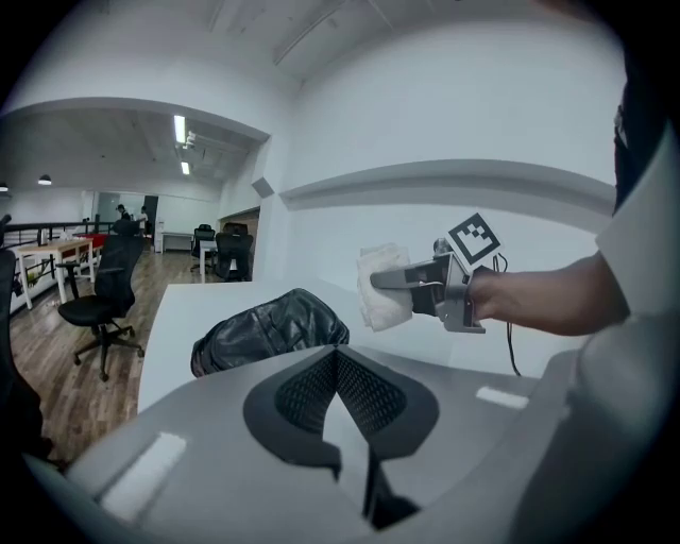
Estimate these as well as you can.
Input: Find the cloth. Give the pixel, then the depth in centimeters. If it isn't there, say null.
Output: (387,309), 24.5 cm
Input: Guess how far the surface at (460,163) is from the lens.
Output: 50.9 cm
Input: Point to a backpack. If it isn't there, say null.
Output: (270,329)
